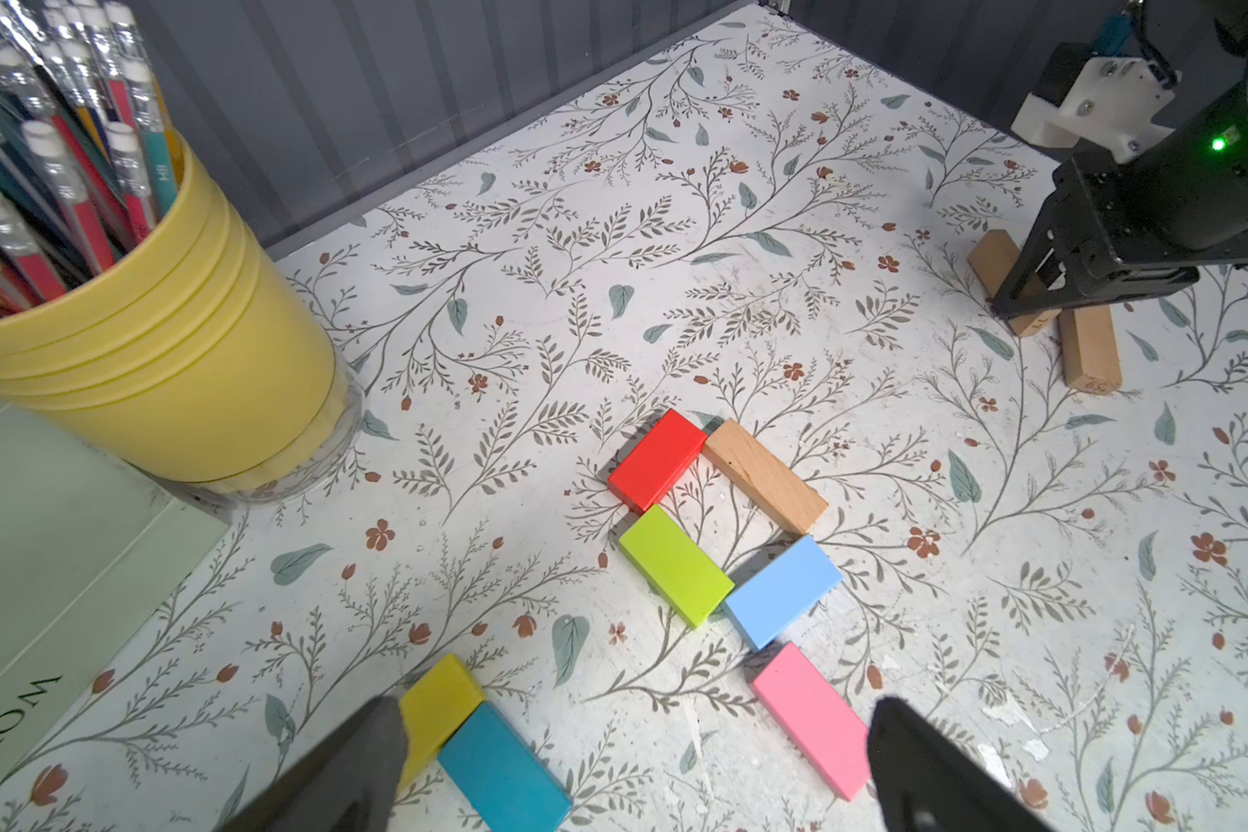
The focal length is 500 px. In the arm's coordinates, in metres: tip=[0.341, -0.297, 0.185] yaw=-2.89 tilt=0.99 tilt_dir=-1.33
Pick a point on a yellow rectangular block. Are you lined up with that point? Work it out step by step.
Yellow rectangular block: pixel (439, 707)
Spot straight below the gripper: (629, 734)
Gap right in the picture ≈ -0.090 m
Gap up in the picture ≈ 0.010 m
Picture right, in the arm's axes = (cos(yaw), sin(yaw)) = (cos(-2.89), sin(-2.89)) = (-0.969, -0.249)
Picture up, in the arm's axes = (-sin(yaw), cos(yaw)) = (0.249, -0.969)
Move = gap right * picture right + gap up * picture up = -0.090 * (-0.969, -0.249) + 0.010 * (0.249, -0.969) = (0.090, 0.013) m
Goal = tip + move = (0.341, -0.297) + (0.090, 0.013) = (0.431, -0.284) m
Distance to move = sqrt(0.090^2 + 0.013^2) = 0.091 m
Lined up (within 0.02 m)? 0.091 >= 0.02, so no
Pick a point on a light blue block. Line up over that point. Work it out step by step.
Light blue block: pixel (783, 589)
Spot straight below the gripper: (629, 734)
Gap right in the picture ≈ 0.081 m
Gap up in the picture ≈ 0.062 m
Picture right, in the arm's axes = (cos(yaw), sin(yaw)) = (cos(-2.89), sin(-2.89)) = (-0.969, -0.249)
Picture up, in the arm's axes = (-sin(yaw), cos(yaw)) = (0.249, -0.969)
Move = gap right * picture right + gap up * picture up = 0.081 * (-0.969, -0.249) + 0.062 * (0.249, -0.969) = (-0.063, -0.080) m
Goal = tip + move = (0.341, -0.297) + (-0.063, -0.080) = (0.278, -0.377) m
Distance to move = sqrt((-0.063)^2 + (-0.080)^2) = 0.102 m
Lined up before moving (within 0.02 m)? 0.102 >= 0.02, so no
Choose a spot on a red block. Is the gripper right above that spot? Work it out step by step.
Red block: pixel (658, 458)
Spot straight below the gripper: (629, 734)
Gap right in the picture ≈ 0.018 m
Gap up in the picture ≈ 0.133 m
Picture right, in the arm's axes = (cos(yaw), sin(yaw)) = (cos(-2.89), sin(-2.89)) = (-0.969, -0.249)
Picture up, in the arm's axes = (-sin(yaw), cos(yaw)) = (0.249, -0.969)
Move = gap right * picture right + gap up * picture up = 0.018 * (-0.969, -0.249) + 0.133 * (0.249, -0.969) = (0.016, -0.133) m
Goal = tip + move = (0.341, -0.297) + (0.016, -0.133) = (0.357, -0.430) m
Distance to move = sqrt(0.016^2 + (-0.133)^2) = 0.134 m
Lined up (within 0.02 m)? 0.134 >= 0.02, so no
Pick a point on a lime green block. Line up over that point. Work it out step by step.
Lime green block: pixel (675, 565)
Spot straight below the gripper: (629, 734)
Gap right in the picture ≈ 0.025 m
Gap up in the picture ≈ 0.074 m
Picture right, in the arm's axes = (cos(yaw), sin(yaw)) = (cos(-2.89), sin(-2.89)) = (-0.969, -0.249)
Picture up, in the arm's axes = (-sin(yaw), cos(yaw)) = (0.249, -0.969)
Move = gap right * picture right + gap up * picture up = 0.025 * (-0.969, -0.249) + 0.074 * (0.249, -0.969) = (-0.006, -0.078) m
Goal = tip + move = (0.341, -0.297) + (-0.006, -0.078) = (0.335, -0.375) m
Distance to move = sqrt((-0.006)^2 + (-0.078)^2) = 0.078 m
Lined up before moving (within 0.02 m)? 0.078 >= 0.02, so no
